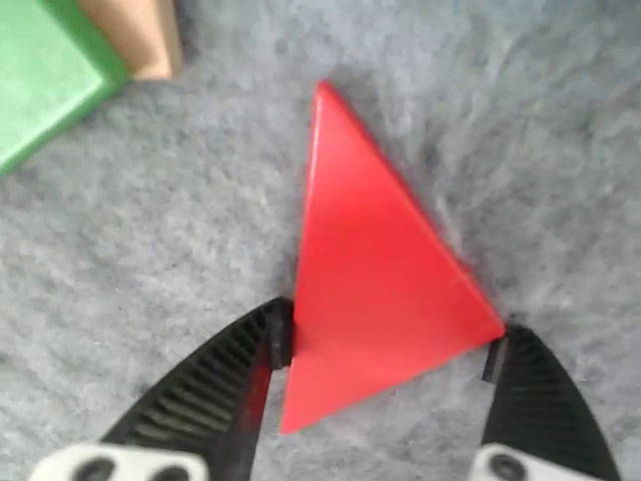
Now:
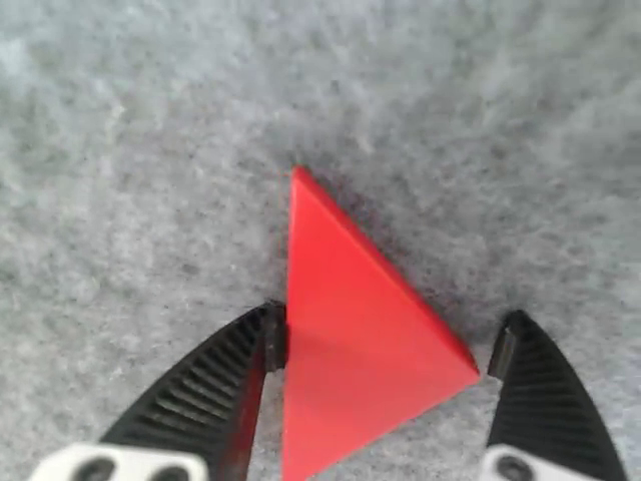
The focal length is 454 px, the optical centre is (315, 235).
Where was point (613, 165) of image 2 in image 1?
out of view
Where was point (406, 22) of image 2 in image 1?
out of view
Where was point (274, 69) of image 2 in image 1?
out of view
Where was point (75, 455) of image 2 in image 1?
on the gripper
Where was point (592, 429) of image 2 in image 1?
on the gripper
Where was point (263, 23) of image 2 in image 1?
out of view
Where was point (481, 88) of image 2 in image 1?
out of view
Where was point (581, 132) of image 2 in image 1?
out of view
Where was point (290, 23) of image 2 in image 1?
out of view
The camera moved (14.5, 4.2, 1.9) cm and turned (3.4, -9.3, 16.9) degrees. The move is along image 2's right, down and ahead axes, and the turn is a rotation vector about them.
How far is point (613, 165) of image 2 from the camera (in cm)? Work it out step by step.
Same point in image 1: out of view, so can't triangulate
Estimated depth ≈ 8.3 cm
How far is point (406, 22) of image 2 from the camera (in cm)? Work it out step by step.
Same point in image 1: out of view, so can't triangulate
Estimated depth ≈ 7.4 cm
